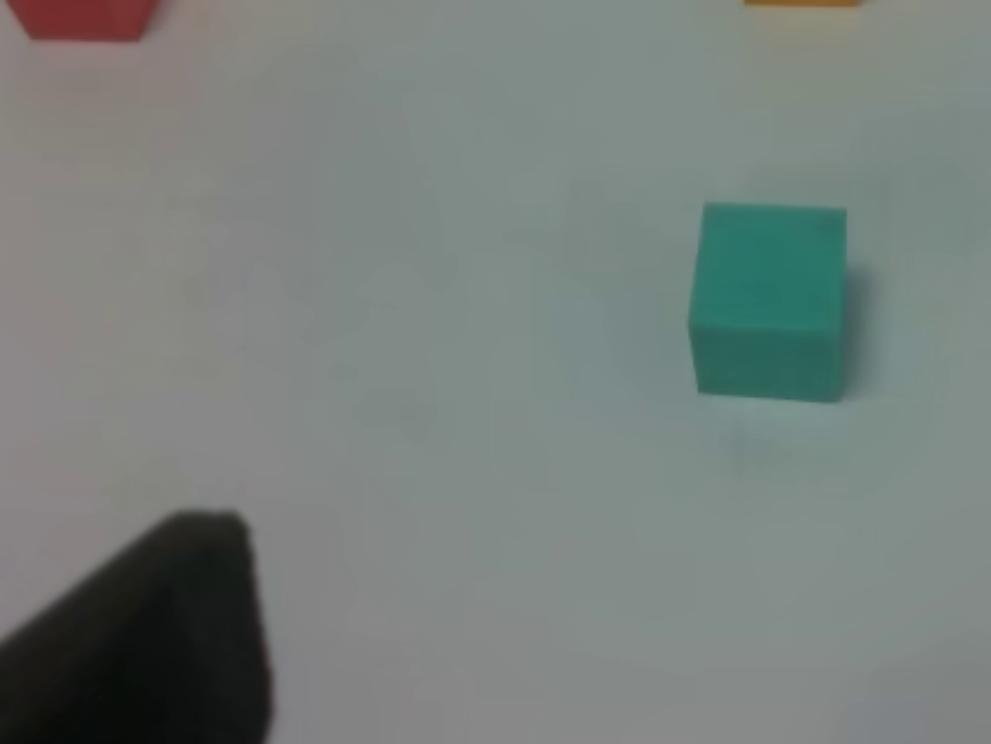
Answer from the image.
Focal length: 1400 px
Looking at this frame, how far are the fingertips from the teal cube at pixel (768,303)? A rough figure will do.
The gap is 25 centimeters.
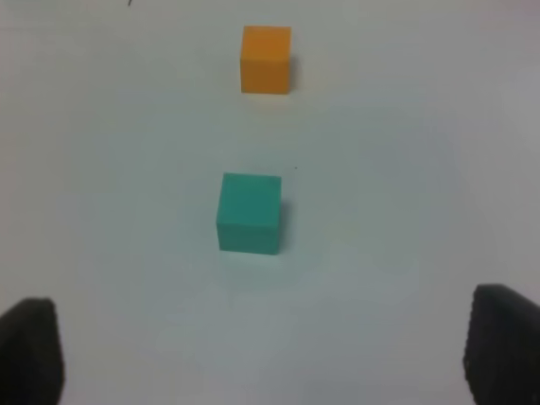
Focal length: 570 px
Looking at this frame, how far are the fingertips from the teal cube at pixel (250,212)? A rough figure will do.
The gap is 25 centimeters.
